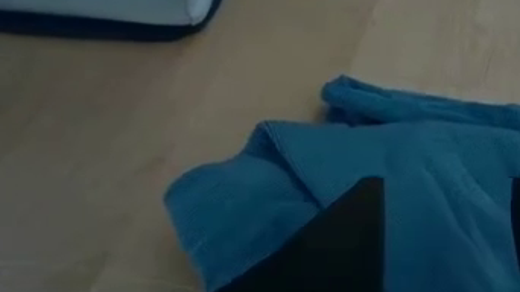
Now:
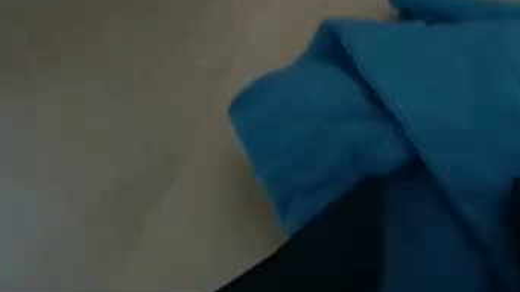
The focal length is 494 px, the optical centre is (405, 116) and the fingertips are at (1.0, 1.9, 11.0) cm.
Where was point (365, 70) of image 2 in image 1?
[294, 163]
